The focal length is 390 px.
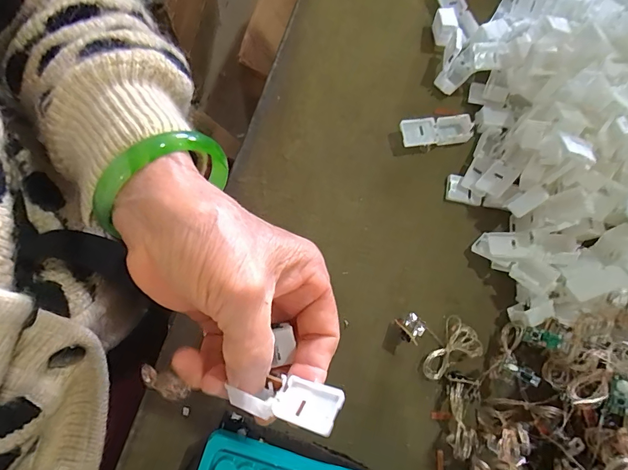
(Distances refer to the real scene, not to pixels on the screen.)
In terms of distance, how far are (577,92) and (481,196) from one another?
90 mm

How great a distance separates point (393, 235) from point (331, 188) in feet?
0.19

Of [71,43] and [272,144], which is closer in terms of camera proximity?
[71,43]

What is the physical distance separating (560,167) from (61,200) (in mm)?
341

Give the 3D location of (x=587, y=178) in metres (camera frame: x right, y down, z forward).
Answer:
(0.176, -0.037, 0.250)

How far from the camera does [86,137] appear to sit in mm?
209

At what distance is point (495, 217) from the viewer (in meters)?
0.29

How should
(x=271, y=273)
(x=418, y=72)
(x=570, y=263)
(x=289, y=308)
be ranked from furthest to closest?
(x=418, y=72)
(x=570, y=263)
(x=289, y=308)
(x=271, y=273)

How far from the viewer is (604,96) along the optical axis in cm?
25.8

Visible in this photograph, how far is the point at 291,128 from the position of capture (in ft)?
0.95

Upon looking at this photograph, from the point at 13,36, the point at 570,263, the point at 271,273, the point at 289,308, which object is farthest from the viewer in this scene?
the point at 570,263

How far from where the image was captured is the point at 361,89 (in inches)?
12.15

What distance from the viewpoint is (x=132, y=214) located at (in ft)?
0.60

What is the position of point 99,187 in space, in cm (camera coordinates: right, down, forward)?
(-10.6, -2.4, 19.3)

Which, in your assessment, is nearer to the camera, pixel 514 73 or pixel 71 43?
pixel 71 43

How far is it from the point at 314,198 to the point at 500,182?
0.14 meters

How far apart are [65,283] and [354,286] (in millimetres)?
193

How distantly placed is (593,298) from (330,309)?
18.3 centimetres

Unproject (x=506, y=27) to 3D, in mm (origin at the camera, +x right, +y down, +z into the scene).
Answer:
(148, -159, 297)

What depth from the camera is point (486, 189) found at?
0.28 meters

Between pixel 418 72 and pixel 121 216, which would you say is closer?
pixel 121 216

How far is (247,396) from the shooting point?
0.578ft

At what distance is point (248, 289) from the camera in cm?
16.0
